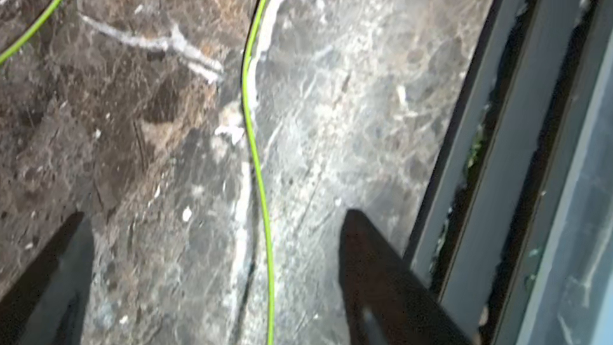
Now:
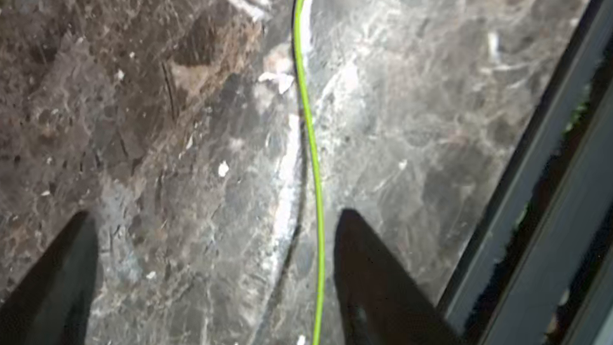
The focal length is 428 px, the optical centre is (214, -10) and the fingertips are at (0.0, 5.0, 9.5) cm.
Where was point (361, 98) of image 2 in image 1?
[300, 145]
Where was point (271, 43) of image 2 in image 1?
[224, 101]
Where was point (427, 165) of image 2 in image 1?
[359, 201]
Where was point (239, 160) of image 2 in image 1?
[200, 205]
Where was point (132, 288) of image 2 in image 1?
[106, 333]
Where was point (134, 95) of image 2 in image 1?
[110, 151]
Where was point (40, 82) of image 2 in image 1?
[28, 142]
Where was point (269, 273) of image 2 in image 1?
[229, 310]
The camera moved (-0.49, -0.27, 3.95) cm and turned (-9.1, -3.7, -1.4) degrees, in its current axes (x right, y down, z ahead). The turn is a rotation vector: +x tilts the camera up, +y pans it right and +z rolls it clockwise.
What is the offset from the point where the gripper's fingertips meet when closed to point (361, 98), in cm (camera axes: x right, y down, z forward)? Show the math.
Same point in image 1: (300, 145)
Lens distortion: small
Without the rotation = (300, 145) rotated by (9.1, 3.7, 1.4) degrees = (322, 76)
Disparity in x = 322 - 361 = -39 px
Pixels from centre = 322 - 214 = 108 px
Depth = (focal length × move right - pixels from centre × move ahead) / disparity = (428 × (-0.49) - 108 × 3.95) / (-39) = (-209.72 - 426.6) / (-39) = -636.32 / (-39) = 16.3 cm
Right of the camera ≈ 5.6 cm
Down from the camera ≈ 3.9 cm
From the fingertips = (right, down, depth) - fingertips = (5.6, 3.9, 16.3) - (0.0, 5.0, 9.5) = (5.6, -1.1, 6.8) cm
Between the fingers? no
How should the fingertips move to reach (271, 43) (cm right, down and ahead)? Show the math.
Same point in image 1: (224, 101)
Lens distortion: small
Without the rotation = (224, 101) rotated by (9.1, 3.7, 1.4) degrees = (249, 32)
Disparity in x = 249 - 271 = -22 px
Pixels from centre = 249 - 214 = 35 px
Depth = (focal length × move right - pixels from centre × move ahead) / disparity = (428 × (-0.49) - 35 × 3.95) / (-22) = (-209.72 - 138.25) / (-22) = -347.97 / (-22) = 15.8 cm
Right of the camera ≈ 2.1 cm
Down from the camera ≈ 1.8 cm
From the fingertips = (right, down, depth) - fingertips = (2.1, 1.8, 15.8) - (0.0, 5.0, 9.5) = (2.1, -3.2, 6.3) cm
Between the fingers? no
